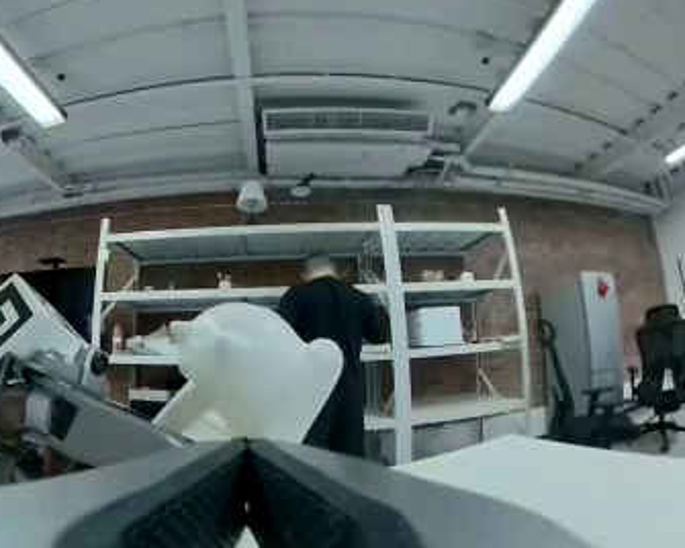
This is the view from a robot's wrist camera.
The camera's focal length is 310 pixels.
The surface at column 64, row 305 sits 1.75m from the camera.
Along the camera's viewing axis, the surface at column 58, row 76 is 1.36m out.
As the crow flies, the surface at column 64, row 305 to the surface at column 158, row 209 is 1.23m.
Comparing the surface at column 338, row 254 and the surface at column 90, row 21, the smaller distance from the camera belongs to the surface at column 90, row 21.
The surface at column 158, row 209 has a depth from the camera of 2.49m.
